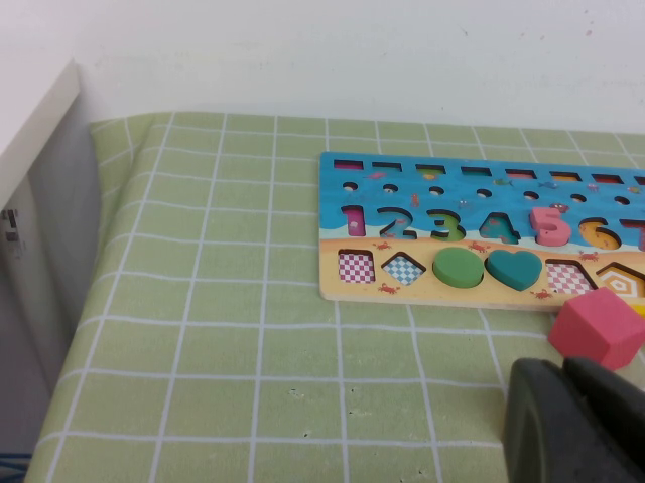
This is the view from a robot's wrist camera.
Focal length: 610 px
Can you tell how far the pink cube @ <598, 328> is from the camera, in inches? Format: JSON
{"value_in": 14.1}
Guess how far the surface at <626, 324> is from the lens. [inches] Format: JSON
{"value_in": 14.2}
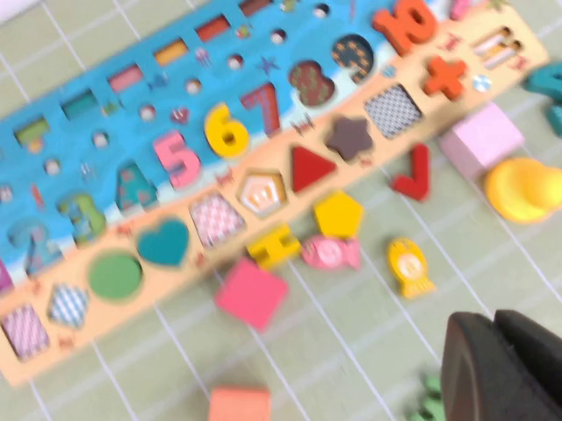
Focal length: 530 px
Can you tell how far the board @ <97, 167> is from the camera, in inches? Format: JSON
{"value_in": 15.9}
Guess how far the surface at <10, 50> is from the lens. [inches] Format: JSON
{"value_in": 17.1}
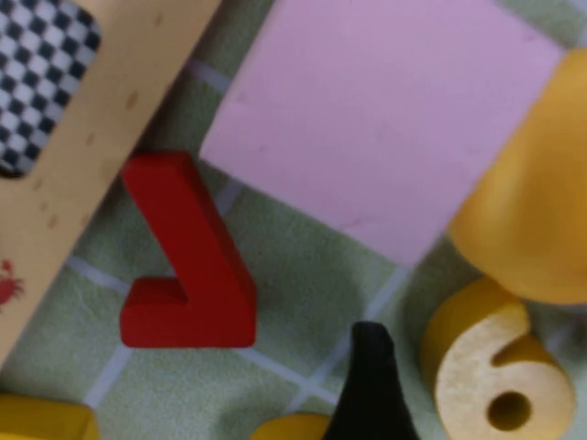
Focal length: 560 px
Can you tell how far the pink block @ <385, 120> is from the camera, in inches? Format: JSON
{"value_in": 3.1}
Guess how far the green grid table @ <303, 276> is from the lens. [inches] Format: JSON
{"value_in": 5.1}
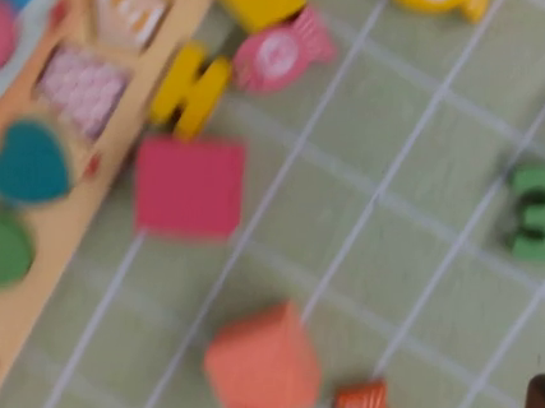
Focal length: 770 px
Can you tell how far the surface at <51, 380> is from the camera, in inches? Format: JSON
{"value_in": 14.3}
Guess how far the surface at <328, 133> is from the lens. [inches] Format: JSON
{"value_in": 13.3}
